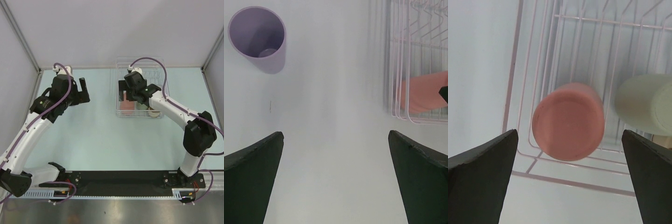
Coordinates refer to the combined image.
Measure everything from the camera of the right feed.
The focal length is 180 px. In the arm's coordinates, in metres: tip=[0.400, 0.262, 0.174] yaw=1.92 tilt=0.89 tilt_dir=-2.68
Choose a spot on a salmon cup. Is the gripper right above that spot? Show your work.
Salmon cup: pixel (568, 121)
Where the gripper would land: (569, 133)
Offset right in the picture ≈ -0.001 m
Offset up in the picture ≈ 0.010 m
Picture right, in the arm's axes = (cos(yaw), sin(yaw)) = (cos(1.92), sin(1.92)) = (-0.342, 0.940)
Picture up, in the arm's axes = (-sin(yaw), cos(yaw)) = (-0.940, -0.342)
Move = offset right × picture right + offset up × picture up = -0.001 × (-0.342, 0.940) + 0.010 × (-0.940, -0.342) = (-0.009, -0.004) m
Target = tip + move = (0.400, 0.262) + (-0.009, -0.004) = (0.391, 0.258) m
Length of the move = √((-0.009)² + (-0.004)²) = 0.010 m
Lined up (within 0.02 m)? 0.010 < 0.02, so yes
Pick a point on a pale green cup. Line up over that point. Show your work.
Pale green cup: pixel (660, 105)
Where the gripper would land: (569, 133)
Offset right in the picture ≈ 0.080 m
Offset up in the picture ≈ 0.023 m
Picture right, in the arm's axes = (cos(yaw), sin(yaw)) = (cos(1.92), sin(1.92)) = (-0.342, 0.940)
Picture up, in the arm's axes = (-sin(yaw), cos(yaw)) = (-0.940, -0.342)
Move = offset right × picture right + offset up × picture up = 0.080 × (-0.342, 0.940) + 0.023 × (-0.940, -0.342) = (-0.049, 0.067) m
Target = tip + move = (0.400, 0.262) + (-0.049, 0.067) = (0.351, 0.329) m
Length of the move = √((-0.049)² + 0.067²) = 0.083 m
Lined up to begin with (within 0.02 m)? 0.083 ≥ 0.02, so no
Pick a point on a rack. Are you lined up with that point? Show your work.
Rack: pixel (542, 56)
Where the gripper would land: (569, 133)
Offset right in the picture ≈ -0.066 m
Offset up in the picture ≈ 0.110 m
Picture right, in the arm's axes = (cos(yaw), sin(yaw)) = (cos(1.92), sin(1.92)) = (-0.342, 0.940)
Picture up, in the arm's axes = (-sin(yaw), cos(yaw)) = (-0.940, -0.342)
Move = offset right × picture right + offset up × picture up = -0.066 × (-0.342, 0.940) + 0.110 × (-0.940, -0.342) = (-0.081, -0.100) m
Target = tip + move = (0.400, 0.262) + (-0.081, -0.100) = (0.319, 0.162) m
Length of the move = √((-0.081)² + (-0.100)²) = 0.129 m
Lined up (within 0.02 m)? 0.129 ≥ 0.02, so no
